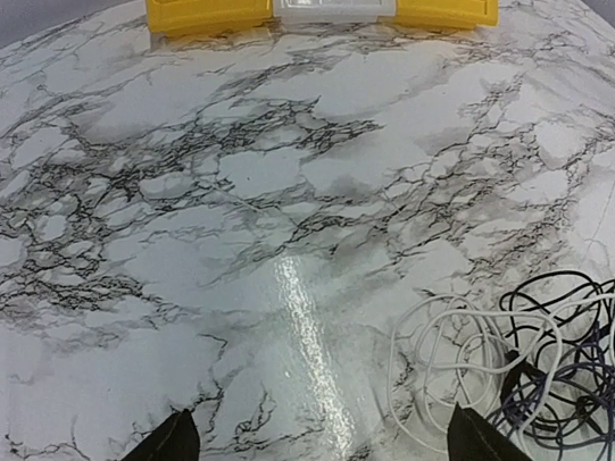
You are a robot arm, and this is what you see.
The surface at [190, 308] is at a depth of 210 millimetres.
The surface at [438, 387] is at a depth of 189 millimetres.
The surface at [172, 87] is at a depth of 305 millimetres.
